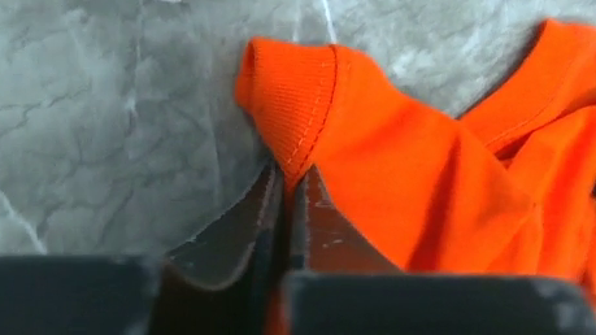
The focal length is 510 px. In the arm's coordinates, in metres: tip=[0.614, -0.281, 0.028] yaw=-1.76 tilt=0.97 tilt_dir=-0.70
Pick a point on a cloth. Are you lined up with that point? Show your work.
Cloth: at (484, 192)
Spot straight below the gripper: (280, 168)
Gap right in the picture ≈ 0.070 m
Gap up in the picture ≈ -0.012 m
Picture right, in the arm's axes = (cos(yaw), sin(yaw)) = (cos(-1.76), sin(-1.76)) = (-0.188, -0.982)
Picture up, in the arm's axes = (-sin(yaw), cos(yaw)) = (0.982, -0.188)
Move = gap right * picture right + gap up * picture up = 0.070 * (-0.188, -0.982) + (-0.012) * (0.982, -0.188) = (-0.025, -0.066) m
Goal = tip + move = (0.614, -0.281) + (-0.025, -0.066) = (0.589, -0.347) m
Length of the move = sqrt((-0.025)^2 + (-0.066)^2) = 0.071 m
Lined up (within 0.02 m)? 0.071 >= 0.02, so no
